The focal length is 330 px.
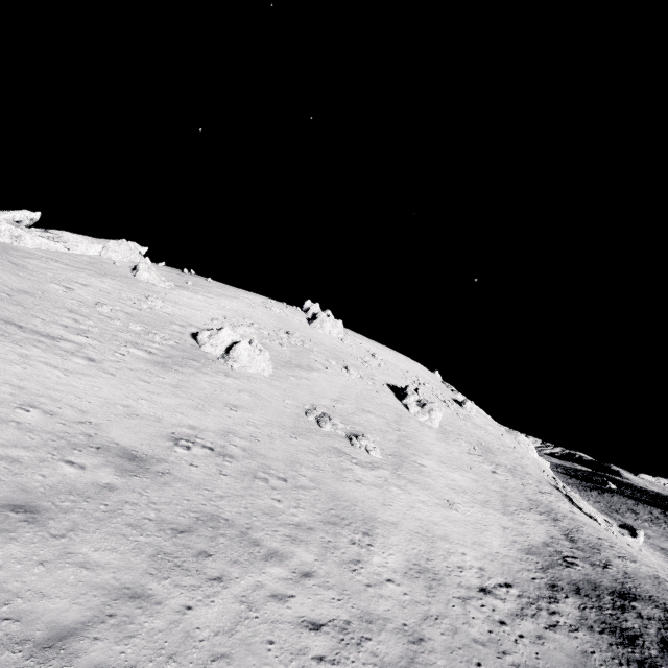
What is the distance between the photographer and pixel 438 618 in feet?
42.7

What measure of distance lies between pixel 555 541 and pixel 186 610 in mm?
27596

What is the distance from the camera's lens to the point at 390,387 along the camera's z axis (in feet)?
157

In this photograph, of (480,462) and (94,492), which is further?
(480,462)

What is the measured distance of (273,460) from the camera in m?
18.6

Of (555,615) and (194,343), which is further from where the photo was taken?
(194,343)

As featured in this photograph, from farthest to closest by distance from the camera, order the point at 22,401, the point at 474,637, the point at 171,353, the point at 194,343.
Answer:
the point at 194,343 → the point at 171,353 → the point at 22,401 → the point at 474,637

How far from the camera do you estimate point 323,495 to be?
17719 mm

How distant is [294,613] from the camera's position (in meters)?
10.4

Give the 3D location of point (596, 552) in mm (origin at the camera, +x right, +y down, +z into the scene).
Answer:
(20005, 16664, 25453)

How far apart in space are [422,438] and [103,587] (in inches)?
1214

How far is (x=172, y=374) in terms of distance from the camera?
22.9m

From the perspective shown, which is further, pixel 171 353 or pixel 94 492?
pixel 171 353

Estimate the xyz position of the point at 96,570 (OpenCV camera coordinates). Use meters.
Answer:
(-6.43, 6.40, 9.05)

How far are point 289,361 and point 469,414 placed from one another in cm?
4377

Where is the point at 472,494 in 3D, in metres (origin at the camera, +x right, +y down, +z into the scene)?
(11.54, 13.36, 27.86)

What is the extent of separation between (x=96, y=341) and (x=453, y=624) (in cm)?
2502

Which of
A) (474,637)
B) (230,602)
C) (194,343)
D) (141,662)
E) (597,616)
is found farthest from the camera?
(194,343)

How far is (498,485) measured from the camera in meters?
32.8

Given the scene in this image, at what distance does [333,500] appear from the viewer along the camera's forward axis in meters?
17.7

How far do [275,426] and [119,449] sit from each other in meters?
10.1

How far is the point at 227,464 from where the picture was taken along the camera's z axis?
16.3 metres

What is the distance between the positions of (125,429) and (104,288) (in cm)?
2425
